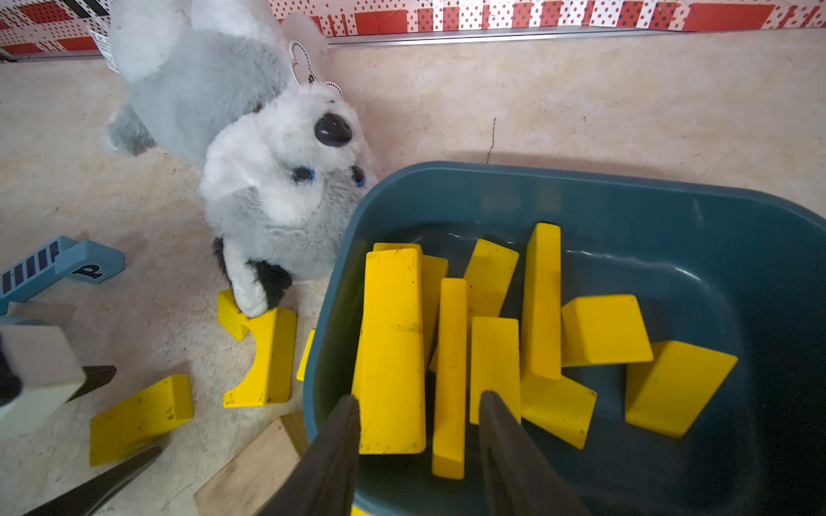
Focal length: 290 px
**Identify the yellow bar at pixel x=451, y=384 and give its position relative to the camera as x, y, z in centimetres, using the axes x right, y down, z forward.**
(1.8, 6.2, 14.8)

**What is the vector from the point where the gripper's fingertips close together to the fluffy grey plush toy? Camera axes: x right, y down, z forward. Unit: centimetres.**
(-11.6, -14.0, 8.5)

